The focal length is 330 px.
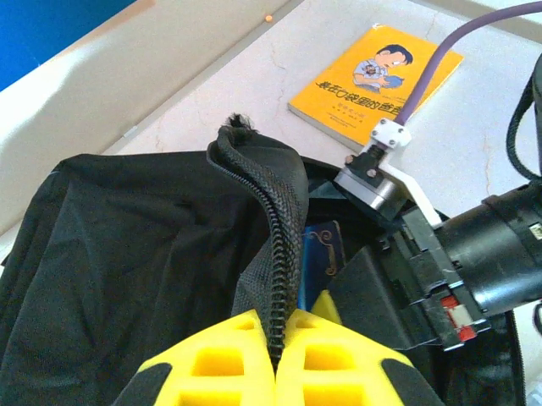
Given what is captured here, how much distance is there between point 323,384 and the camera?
58mm

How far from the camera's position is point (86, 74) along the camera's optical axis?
410mm

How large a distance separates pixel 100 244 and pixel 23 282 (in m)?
0.09

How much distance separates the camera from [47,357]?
31.3 centimetres

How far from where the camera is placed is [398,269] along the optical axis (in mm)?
185

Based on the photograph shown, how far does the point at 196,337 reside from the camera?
0.07 meters

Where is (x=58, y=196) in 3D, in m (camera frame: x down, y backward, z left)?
(-0.007, -0.385, 0.249)

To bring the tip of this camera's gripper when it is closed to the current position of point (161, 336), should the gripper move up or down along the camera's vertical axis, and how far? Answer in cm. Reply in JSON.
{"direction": "down", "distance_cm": 9.1}

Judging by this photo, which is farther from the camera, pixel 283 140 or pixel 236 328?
pixel 283 140

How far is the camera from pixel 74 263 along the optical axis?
34.9 cm

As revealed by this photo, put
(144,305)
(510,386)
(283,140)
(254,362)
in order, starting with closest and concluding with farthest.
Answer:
(254,362) < (510,386) < (144,305) < (283,140)

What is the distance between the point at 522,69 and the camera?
452 mm

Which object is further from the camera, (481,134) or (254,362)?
(481,134)

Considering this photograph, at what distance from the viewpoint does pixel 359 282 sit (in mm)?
191

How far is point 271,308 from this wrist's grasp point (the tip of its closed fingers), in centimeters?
1.8

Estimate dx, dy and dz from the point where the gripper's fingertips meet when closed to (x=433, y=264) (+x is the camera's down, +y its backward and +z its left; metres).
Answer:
(-0.005, -0.068, -0.077)

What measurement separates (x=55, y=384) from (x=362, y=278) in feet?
1.00

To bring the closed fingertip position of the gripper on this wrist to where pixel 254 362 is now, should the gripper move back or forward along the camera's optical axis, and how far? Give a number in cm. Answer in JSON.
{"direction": "back", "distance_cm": 2.9}

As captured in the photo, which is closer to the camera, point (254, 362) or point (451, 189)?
point (254, 362)

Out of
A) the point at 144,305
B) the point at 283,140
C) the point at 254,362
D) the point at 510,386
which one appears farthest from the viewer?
the point at 283,140

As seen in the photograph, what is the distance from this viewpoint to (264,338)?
0.07 metres

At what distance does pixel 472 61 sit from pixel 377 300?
44.7 centimetres

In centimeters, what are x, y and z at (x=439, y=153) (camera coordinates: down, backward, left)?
(-6.0, -40.5, -20.6)

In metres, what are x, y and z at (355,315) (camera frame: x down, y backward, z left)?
(0.064, -0.189, -0.048)

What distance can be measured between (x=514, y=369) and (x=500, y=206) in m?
0.15

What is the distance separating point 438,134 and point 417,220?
0.983ft

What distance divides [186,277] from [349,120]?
10.80 inches
